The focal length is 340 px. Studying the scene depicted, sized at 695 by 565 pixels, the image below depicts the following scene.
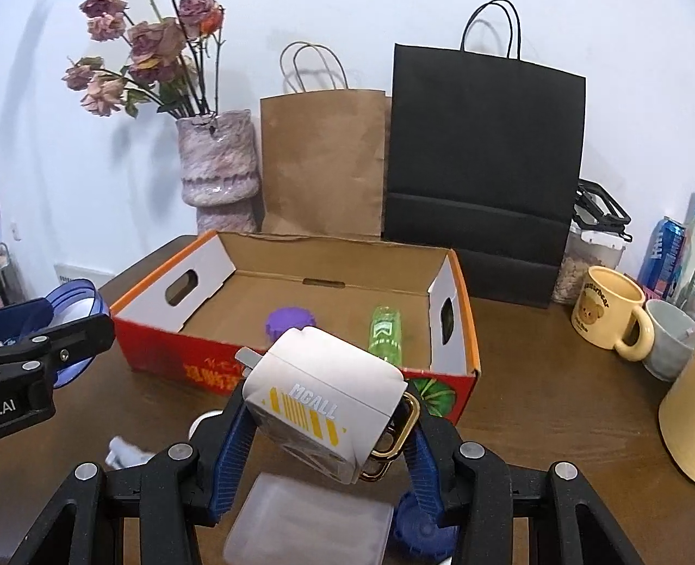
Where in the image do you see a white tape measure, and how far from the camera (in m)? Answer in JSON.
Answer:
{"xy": [326, 393], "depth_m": 0.089}

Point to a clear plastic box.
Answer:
(310, 540)

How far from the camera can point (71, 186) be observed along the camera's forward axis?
69.3 centimetres

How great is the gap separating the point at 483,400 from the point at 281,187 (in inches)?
16.34

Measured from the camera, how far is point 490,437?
239 millimetres

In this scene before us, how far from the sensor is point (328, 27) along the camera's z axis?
414 millimetres

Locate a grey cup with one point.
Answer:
(671, 333)

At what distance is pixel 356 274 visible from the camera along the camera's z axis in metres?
0.440

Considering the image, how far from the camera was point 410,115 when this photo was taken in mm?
368

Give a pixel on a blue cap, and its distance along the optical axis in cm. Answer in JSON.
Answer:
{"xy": [421, 529], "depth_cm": 15.8}

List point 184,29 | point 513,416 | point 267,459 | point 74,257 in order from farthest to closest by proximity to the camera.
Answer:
point 74,257 > point 184,29 > point 513,416 > point 267,459

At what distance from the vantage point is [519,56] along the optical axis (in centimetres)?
36.5

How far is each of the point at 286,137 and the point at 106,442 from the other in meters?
0.461

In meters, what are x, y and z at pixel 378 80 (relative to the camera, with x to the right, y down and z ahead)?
(0.052, -0.309, 0.443)

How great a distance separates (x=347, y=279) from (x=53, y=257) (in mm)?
1153

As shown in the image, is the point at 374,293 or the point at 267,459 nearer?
the point at 267,459

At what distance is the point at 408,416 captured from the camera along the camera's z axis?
0.294 feet

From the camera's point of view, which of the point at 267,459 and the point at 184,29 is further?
the point at 184,29

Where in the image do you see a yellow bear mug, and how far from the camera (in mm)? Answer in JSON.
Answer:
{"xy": [606, 311], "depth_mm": 320}

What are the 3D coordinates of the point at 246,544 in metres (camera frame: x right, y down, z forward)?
(-0.051, 0.137, 0.129)

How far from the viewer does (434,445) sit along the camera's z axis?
0.256 feet

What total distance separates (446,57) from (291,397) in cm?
41.1
